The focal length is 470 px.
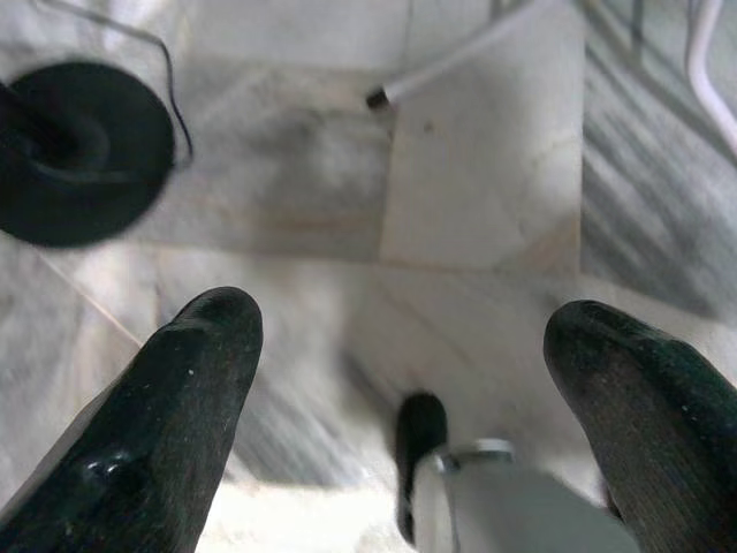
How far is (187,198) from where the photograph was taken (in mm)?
684

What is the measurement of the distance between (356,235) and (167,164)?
11.75 inches

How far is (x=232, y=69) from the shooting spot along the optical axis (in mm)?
724

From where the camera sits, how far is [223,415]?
0.080m

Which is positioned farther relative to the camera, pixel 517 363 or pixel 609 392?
pixel 517 363

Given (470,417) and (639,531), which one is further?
(470,417)

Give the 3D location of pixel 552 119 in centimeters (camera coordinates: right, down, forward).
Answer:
(27.0, -23.8, 72.2)

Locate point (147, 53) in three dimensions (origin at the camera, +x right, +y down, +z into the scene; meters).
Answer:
(-0.359, -0.345, 0.729)

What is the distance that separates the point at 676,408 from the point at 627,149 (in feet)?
2.529

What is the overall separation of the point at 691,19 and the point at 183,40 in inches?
27.48

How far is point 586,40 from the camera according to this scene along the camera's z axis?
746 mm

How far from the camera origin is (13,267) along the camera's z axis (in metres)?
0.659

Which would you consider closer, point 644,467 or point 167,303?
point 644,467

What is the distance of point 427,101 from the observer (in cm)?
71.8

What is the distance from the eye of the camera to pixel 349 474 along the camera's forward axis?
624 mm

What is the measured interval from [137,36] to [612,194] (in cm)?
77.6

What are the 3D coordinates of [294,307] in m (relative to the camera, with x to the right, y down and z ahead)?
(-0.115, 0.046, 0.658)

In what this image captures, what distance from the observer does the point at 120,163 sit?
2.234 ft

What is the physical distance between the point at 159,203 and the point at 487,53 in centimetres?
55.0

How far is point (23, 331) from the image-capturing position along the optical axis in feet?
2.130

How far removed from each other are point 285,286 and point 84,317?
0.937ft
